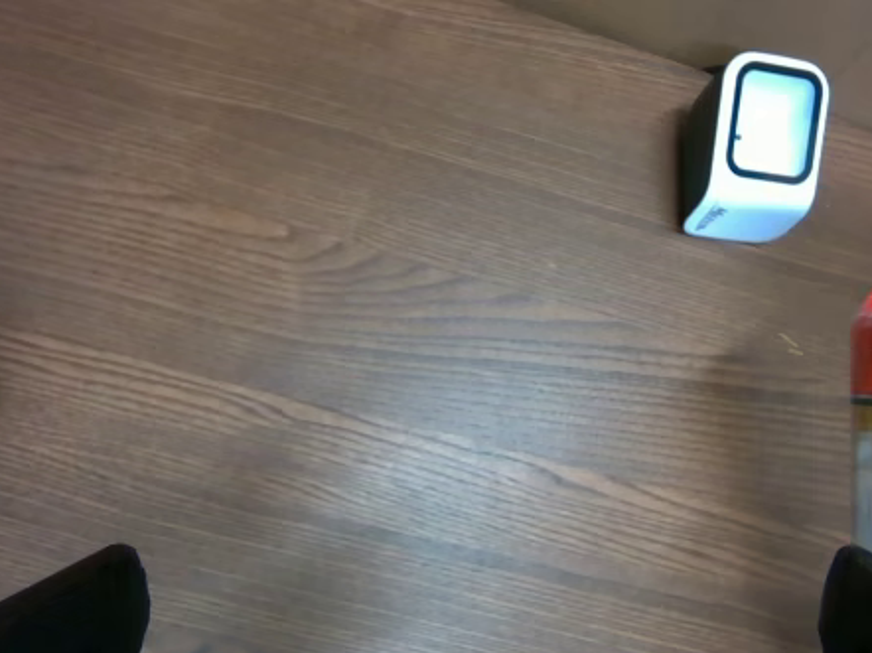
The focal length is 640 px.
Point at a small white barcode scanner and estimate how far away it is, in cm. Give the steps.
Pixel: (754, 129)
Edges: (738, 240), (764, 54)
Apparent size = √((764 − 738)² + (240 − 54)²) = 188 px
True size ≈ 13.8 cm
Distance = focal length × true size / apparent size = 640 × 13.8 / 188 = 47.0 cm
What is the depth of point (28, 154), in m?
0.443
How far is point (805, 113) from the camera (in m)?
0.480
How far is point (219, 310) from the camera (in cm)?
44.4
